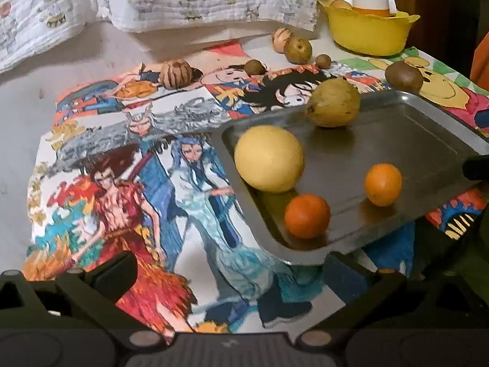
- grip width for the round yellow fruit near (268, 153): 5.8 centimeters
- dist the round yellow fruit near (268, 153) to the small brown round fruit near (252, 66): 28.8 centimeters
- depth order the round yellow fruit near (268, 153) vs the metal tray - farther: the metal tray
